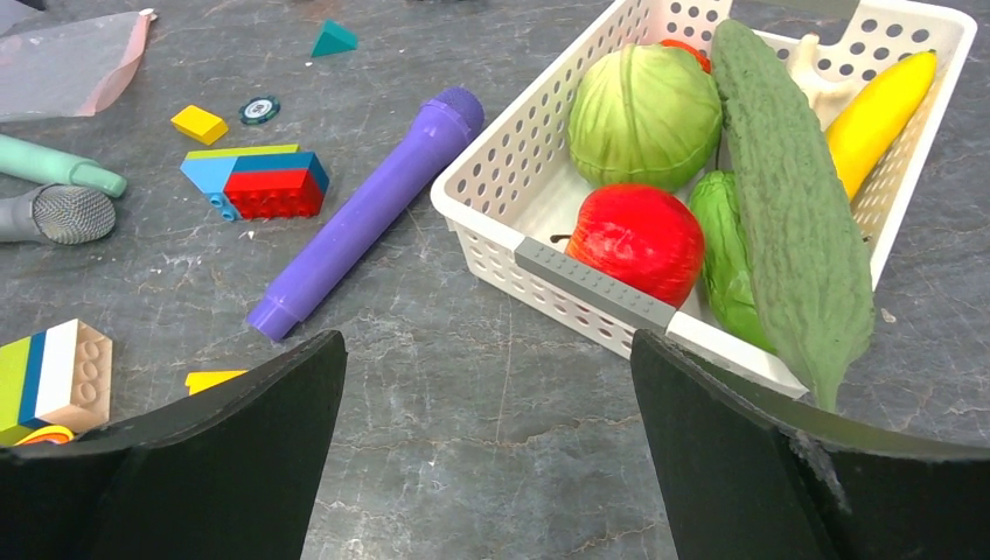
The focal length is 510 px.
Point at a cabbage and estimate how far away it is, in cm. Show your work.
Position in the image: (645, 127)
Edge pixels: (571, 112), (720, 122)
Span in the image = sqrt((720 - 571)^2 + (122 - 112)^2) = 149 px
Real span: about 9.1 cm
Distance = focal length * real span / span in the image = 510 * 9.1 / 149 = 31.1 cm
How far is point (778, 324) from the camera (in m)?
0.19
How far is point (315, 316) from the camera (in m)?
0.34
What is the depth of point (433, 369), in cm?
30.8
